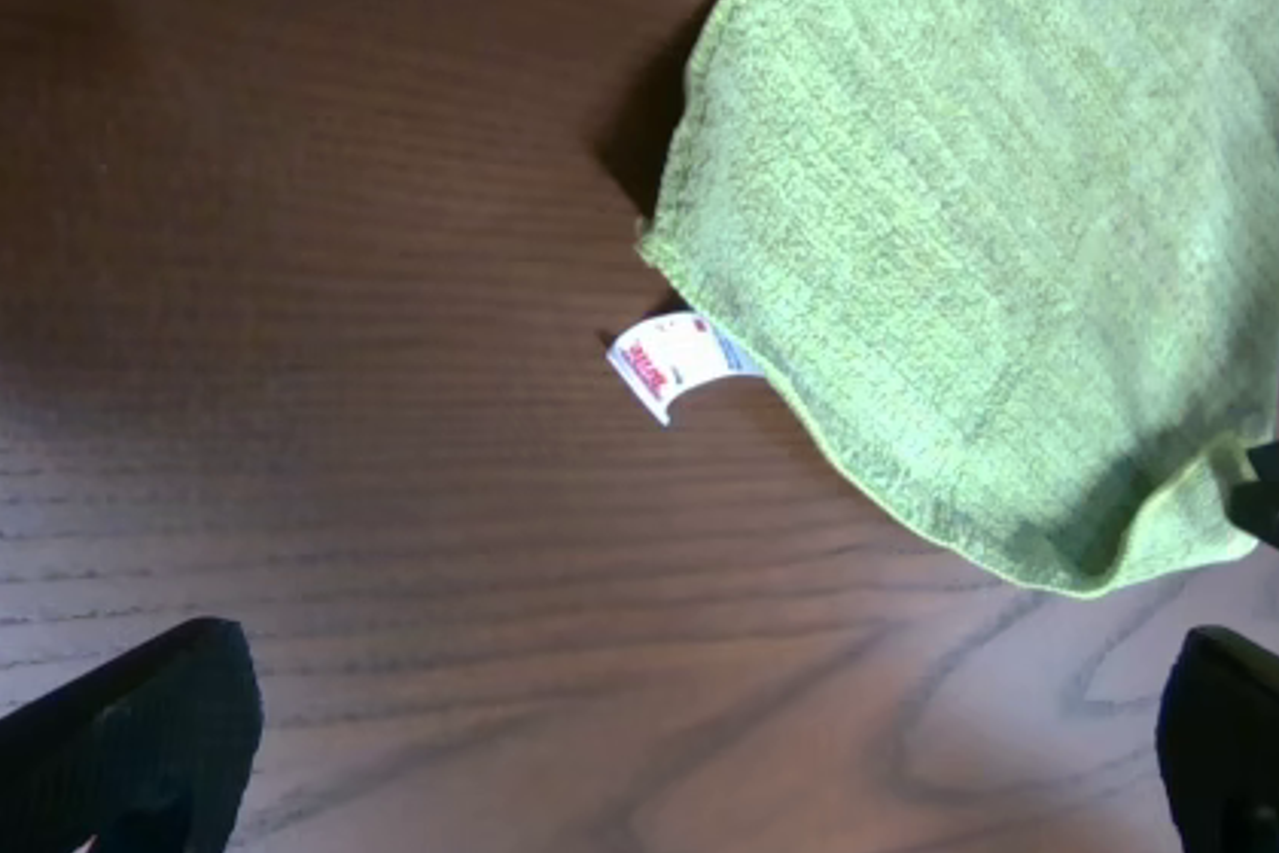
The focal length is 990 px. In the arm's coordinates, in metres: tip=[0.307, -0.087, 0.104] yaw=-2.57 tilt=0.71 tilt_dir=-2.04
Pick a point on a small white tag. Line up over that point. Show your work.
Small white tag: at (674, 354)
Spot straight below the gripper: (331, 438)
Error right in the image ≈ 0.078 m
Error up in the image ≈ 0.010 m
Image right, in the arm's axes = (cos(yaw), sin(yaw)) = (cos(-2.57), sin(-2.57)) = (-0.841, -0.541)
Image up, in the arm's axes = (-sin(yaw), cos(yaw)) = (0.541, -0.841)
Move = error right · image right + error up · image up = 0.078 · (-0.841, -0.541) + 0.010 · (0.541, -0.841) = (-0.060, -0.051) m
Goal = tip + move = (0.307, -0.087) + (-0.060, -0.051) = (0.247, -0.138) m
Distance to move = √((-0.060)² + (-0.051)²) = 0.079 m
Lined up before the move (within 0.02 m)? 0.079 ≥ 0.02, so no
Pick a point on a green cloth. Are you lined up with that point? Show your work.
Green cloth: at (979, 211)
Spot straight below the gripper: (331, 438)
Error right in the image ≈ 0.183 m
Error up in the image ≈ 0.044 m
Image right, in the arm's axes = (cos(yaw), sin(yaw)) = (cos(-2.57), sin(-2.57)) = (-0.841, -0.541)
Image up, in the arm's axes = (-sin(yaw), cos(yaw)) = (0.541, -0.841)
Move = error right · image right + error up · image up = 0.183 · (-0.841, -0.541) + 0.044 · (0.541, -0.841) = (-0.130, -0.136) m
Goal = tip + move = (0.307, -0.087) + (-0.130, -0.136) = (0.177, -0.223) m
Distance to move = √((-0.130)² + (-0.136)²) = 0.188 m
Lined up (within 0.02 m)? 0.188 ≥ 0.02, so no
